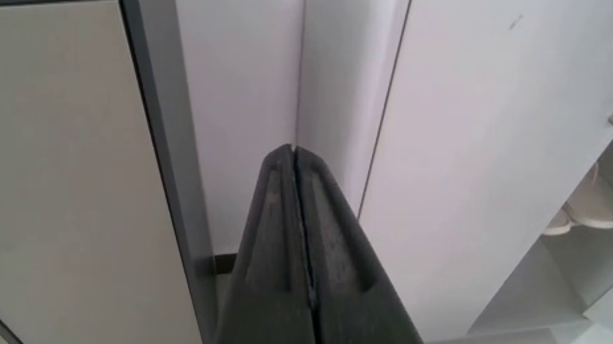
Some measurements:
what is distance of pixel (x=481, y=9) to the camera
Report lengths in centimetres. Answer in a sentence.
The distance between the lens and pixel (x=481, y=9) is 32.8 cm.
In this picture, how far from the camera is pixel (x=543, y=131), in centimetres? Answer in a sentence.
The estimated depth of pixel (x=543, y=131) from the camera is 43.4 cm.
Check whether pixel (x=118, y=327) lies at a greater depth than pixel (x=600, y=193). Return a boolean.
False
Is it the case that pixel (x=563, y=314) lies farther from the camera than pixel (x=403, y=213)? Return a boolean.
True
Can you measure pixel (x=543, y=131) to pixel (x=481, y=9), in centimetres? Answer in a sentence.
The straight-line distance between pixel (x=543, y=131) and pixel (x=481, y=9) is 16.4 cm.
I'm wondering how far pixel (x=403, y=213) is from pixel (x=600, y=193). Report lengths in centimetres. Answer in a sentence.
The distance separating pixel (x=600, y=193) and pixel (x=403, y=213) is roughly 43.8 cm.
Estimate how far from the lens pixel (x=37, y=209) is. Report lengths in centimetres. Answer in a sentence.
Relative to the camera, pixel (x=37, y=209) sits at a depth of 38.7 cm.
